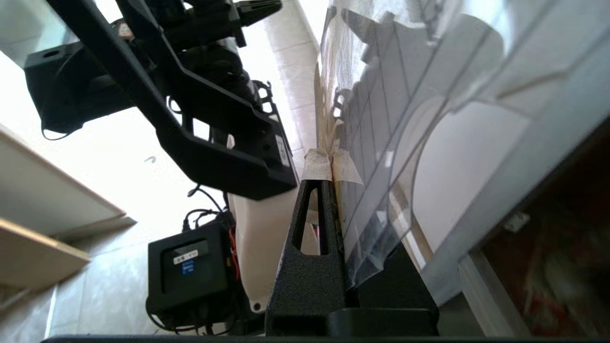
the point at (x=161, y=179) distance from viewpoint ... 5 feet.
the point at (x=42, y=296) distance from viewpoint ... 4 feet.
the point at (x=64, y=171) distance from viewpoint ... 4 feet.
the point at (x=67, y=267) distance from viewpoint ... 4 feet.
